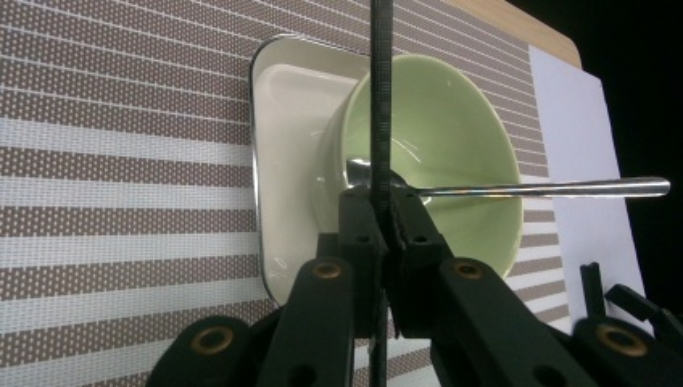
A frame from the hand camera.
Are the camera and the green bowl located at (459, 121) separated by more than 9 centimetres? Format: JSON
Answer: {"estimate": true}
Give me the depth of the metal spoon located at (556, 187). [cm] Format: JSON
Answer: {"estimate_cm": 19.3}
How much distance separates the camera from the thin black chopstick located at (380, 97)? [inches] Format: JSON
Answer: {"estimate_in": 3.5}
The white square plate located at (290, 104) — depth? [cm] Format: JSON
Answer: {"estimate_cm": 20.0}
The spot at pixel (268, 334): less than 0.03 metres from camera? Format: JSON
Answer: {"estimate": false}
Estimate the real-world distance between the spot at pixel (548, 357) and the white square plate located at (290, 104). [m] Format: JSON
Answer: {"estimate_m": 0.177}
